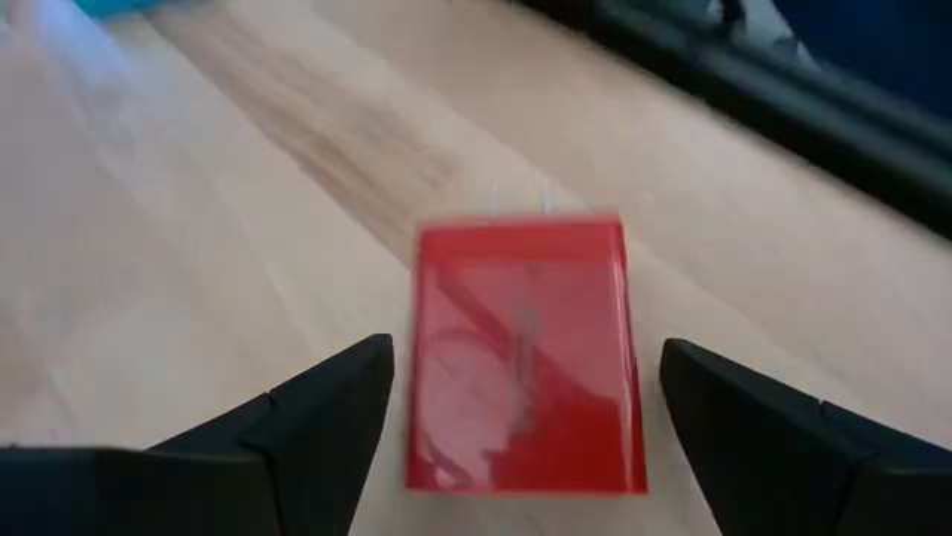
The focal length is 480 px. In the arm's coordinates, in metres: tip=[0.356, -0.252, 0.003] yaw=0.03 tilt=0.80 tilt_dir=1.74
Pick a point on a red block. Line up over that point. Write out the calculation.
Red block: pixel (524, 355)
Going straight down, the gripper lands at: (524, 357)
Gap right in the picture ≈ 0.001 m
Gap up in the picture ≈ -0.005 m
Picture right, in the arm's axes = (cos(yaw), sin(yaw)) = (cos(0.03), sin(0.03)) = (1.000, 0.030)
Picture up, in the arm's axes = (-sin(yaw), cos(yaw)) = (-0.030, 1.000)
Move = gap right × picture right + gap up × picture up = 0.001 × (1.000, 0.030) + (-0.005) × (-0.030, 1.000) = (0.001, -0.005) m
New position = tip + move = (0.356, -0.252) + (0.001, -0.005) = (0.357, -0.257) m
Length of the move = √(0.001² + (-0.005)²) = 0.005 m
Lined up before moving (within 0.02 m)? 0.005 < 0.02, so yes
